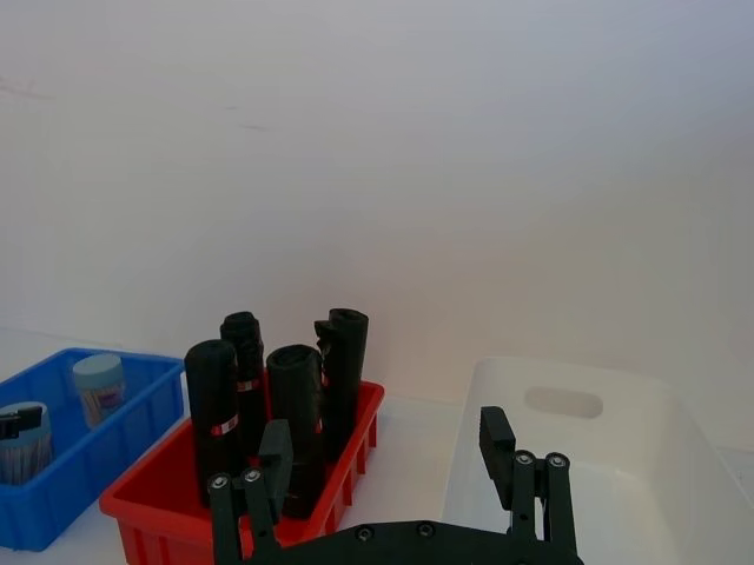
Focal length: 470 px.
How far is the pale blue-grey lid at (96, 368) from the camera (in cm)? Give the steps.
Physical span ≈ 3.8 cm
Edge pixels: (94, 356), (101, 387)
Span in the image = √((101 - 94)² + (387 - 356)²) = 32 px
Depth = focal length · physical span / span in the image = 470 · 3.8 / 32 = 55.8 cm
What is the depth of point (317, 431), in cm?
41.7
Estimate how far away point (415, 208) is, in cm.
54.0
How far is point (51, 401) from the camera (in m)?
0.562
